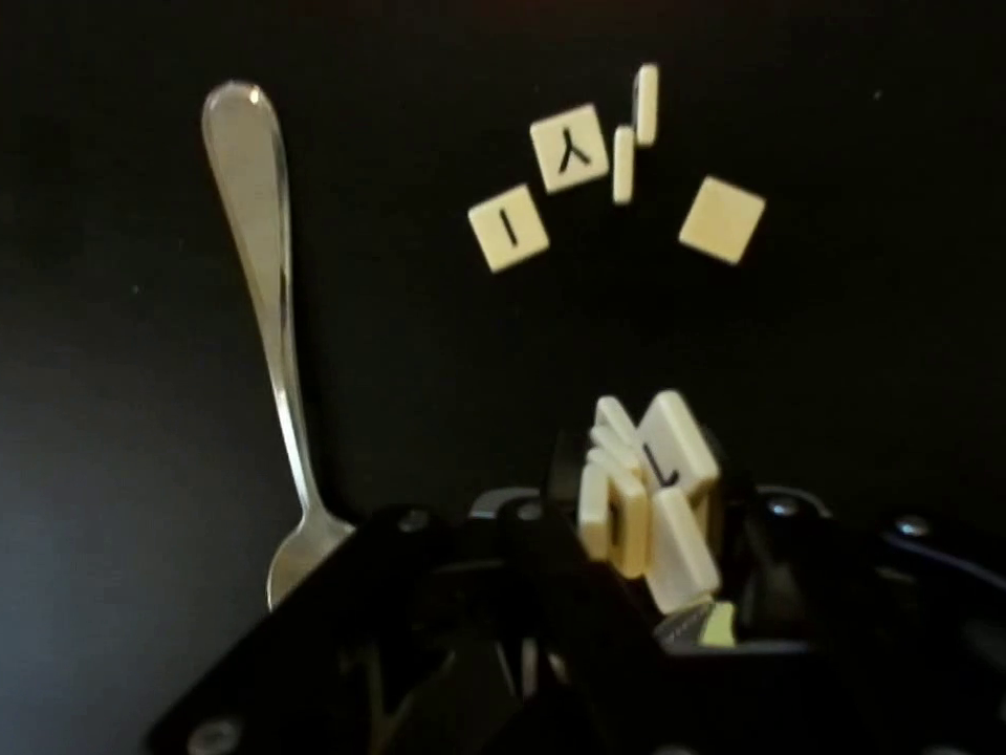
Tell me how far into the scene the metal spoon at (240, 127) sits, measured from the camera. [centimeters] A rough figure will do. 23 cm
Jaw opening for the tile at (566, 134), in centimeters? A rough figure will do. 2 cm
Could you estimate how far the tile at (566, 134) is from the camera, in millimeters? 217 mm
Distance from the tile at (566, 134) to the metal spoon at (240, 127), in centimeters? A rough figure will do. 10 cm
